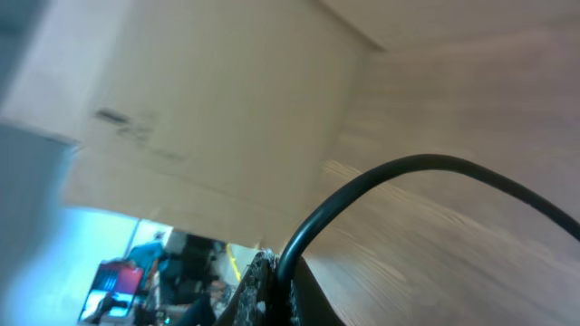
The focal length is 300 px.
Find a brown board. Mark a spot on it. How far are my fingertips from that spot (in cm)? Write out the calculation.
Where the fingertips would meet: at (286, 269), depth ≈ 9.5 cm
Brown board: at (208, 118), depth ≈ 81.9 cm
Forward = object depth - fingertip depth = 81.9 - 9.5 = 72.4 cm
Right of the fingertips ≈ -21.8 cm
Down from the fingertips ≈ -15.6 cm
Distance = √(forward² + right² + down²) = √(72.4² + (-21.8)² + (-15.6)²) = 77.2 cm
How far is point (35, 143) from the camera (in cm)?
308.9
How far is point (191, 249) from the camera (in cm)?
369.1
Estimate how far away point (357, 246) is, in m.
0.731
